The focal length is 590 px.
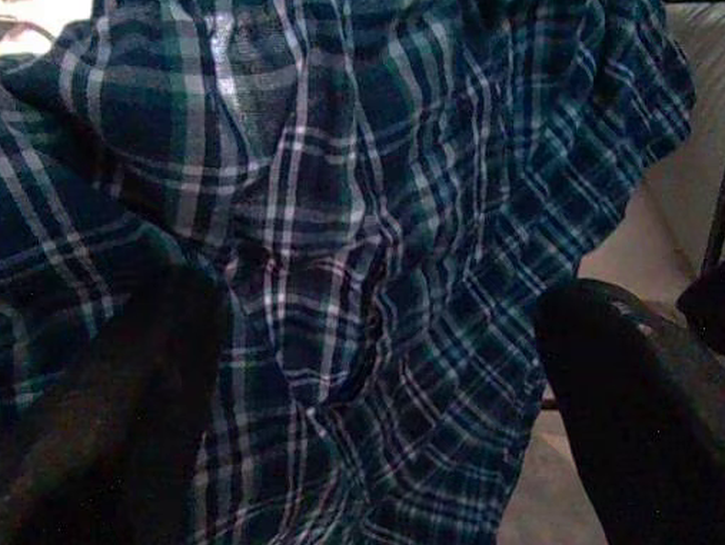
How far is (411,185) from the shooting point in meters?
0.154

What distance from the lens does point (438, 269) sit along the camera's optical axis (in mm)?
180

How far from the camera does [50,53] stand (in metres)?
0.095

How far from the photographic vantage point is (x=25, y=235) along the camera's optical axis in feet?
0.286

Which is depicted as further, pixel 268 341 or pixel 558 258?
pixel 558 258

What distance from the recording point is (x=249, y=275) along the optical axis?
126 millimetres

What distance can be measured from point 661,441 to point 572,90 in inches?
6.51

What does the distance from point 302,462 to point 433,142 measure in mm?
91

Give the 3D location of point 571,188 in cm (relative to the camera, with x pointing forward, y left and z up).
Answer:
(22.9, -8.2, 3.3)

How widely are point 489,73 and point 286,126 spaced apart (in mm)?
81

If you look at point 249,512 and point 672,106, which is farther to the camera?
point 672,106

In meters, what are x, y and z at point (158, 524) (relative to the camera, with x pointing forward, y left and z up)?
(0.068, 0.025, -0.030)

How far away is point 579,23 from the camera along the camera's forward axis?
19.3 cm

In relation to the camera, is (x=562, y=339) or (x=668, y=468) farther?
(x=562, y=339)

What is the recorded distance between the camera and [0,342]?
0.295ft

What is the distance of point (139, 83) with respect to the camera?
96mm

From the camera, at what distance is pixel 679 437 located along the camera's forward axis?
6.4cm

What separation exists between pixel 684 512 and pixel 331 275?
8.8 cm

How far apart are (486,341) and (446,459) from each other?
48 millimetres

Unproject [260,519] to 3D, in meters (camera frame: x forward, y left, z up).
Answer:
(0.125, 0.022, -0.054)

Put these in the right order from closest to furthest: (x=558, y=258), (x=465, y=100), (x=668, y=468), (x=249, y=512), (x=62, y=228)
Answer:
(x=668, y=468), (x=62, y=228), (x=249, y=512), (x=465, y=100), (x=558, y=258)

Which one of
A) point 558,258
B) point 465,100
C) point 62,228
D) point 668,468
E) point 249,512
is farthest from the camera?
point 558,258

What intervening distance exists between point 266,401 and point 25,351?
1.97 inches
